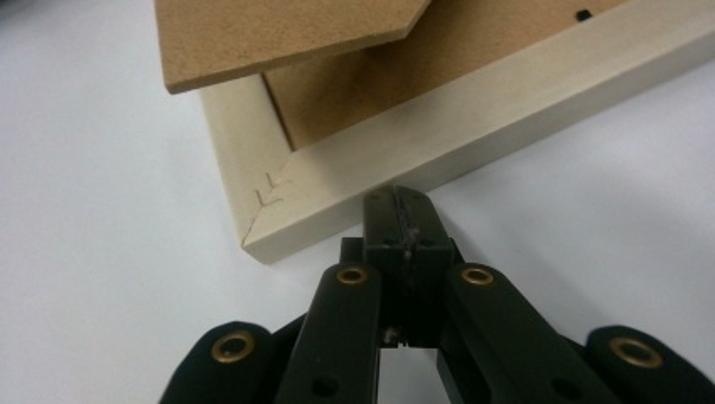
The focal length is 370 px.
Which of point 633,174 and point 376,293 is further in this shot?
point 633,174

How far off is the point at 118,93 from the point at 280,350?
0.558ft

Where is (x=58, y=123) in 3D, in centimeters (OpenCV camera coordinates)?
(-14.2, -3.7, 17.3)

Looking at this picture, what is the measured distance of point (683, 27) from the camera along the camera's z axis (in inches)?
5.22

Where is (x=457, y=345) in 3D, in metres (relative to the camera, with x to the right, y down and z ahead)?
(0.020, 0.028, 0.071)

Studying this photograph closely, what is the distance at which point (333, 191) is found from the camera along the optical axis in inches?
4.28

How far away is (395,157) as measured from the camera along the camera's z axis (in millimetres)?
120

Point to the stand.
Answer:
(279, 32)

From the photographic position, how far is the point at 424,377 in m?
0.10

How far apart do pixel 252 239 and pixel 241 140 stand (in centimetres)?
5.7

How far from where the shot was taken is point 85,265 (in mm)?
143

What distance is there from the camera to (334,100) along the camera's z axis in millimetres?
161

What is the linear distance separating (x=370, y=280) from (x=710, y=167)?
128mm

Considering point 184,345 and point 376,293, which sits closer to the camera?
point 376,293

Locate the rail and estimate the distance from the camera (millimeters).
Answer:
[439,152], 121 millimeters

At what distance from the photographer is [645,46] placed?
0.436ft

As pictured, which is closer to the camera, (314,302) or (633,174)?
(314,302)

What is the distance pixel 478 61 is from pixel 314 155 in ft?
0.27

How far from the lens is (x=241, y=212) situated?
0.12 metres
